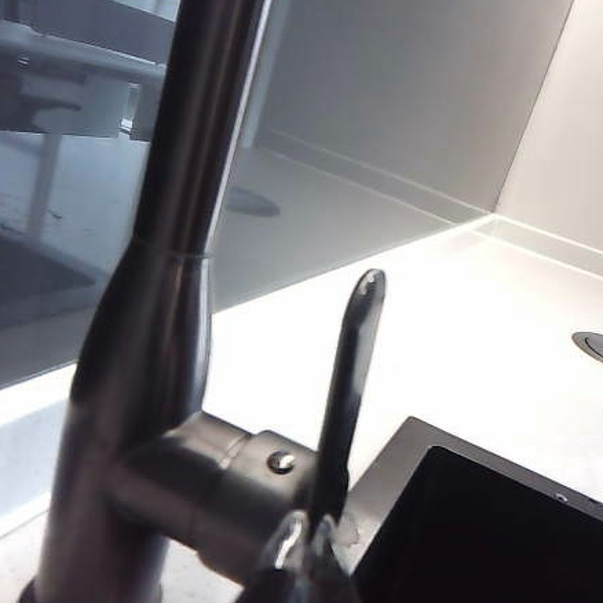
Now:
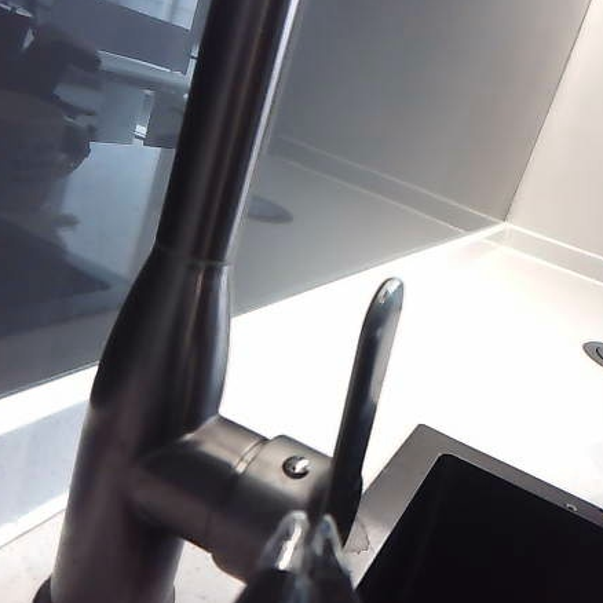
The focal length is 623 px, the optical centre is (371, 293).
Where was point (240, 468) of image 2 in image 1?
[224, 465]
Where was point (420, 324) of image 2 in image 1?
[409, 316]
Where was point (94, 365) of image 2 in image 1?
[73, 362]
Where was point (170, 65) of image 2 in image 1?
[154, 57]
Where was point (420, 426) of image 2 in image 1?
[410, 418]
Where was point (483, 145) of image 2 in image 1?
[471, 136]
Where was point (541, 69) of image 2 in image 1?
[528, 59]
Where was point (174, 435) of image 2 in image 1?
[156, 432]
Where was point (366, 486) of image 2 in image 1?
[355, 480]
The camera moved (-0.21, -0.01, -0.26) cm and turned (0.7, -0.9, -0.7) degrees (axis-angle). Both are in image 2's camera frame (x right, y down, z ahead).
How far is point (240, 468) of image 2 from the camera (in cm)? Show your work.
In image 1: (224, 465)
Lens distortion: small
Without the rotation = (224, 465) rotated by (-0.7, 0.9, 0.7) degrees = (232, 471)
Shift in x = 232 − 240 = -8 px, too small to triangulate
Depth by eye ≈ 18.6 cm
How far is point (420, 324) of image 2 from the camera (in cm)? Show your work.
In image 1: (409, 316)
Lens distortion: small
Without the rotation = (409, 316) rotated by (-0.7, 0.9, 0.7) degrees = (419, 324)
Shift in x = 419 − 420 = -1 px, too small to triangulate
Depth by eye ≈ 69.5 cm
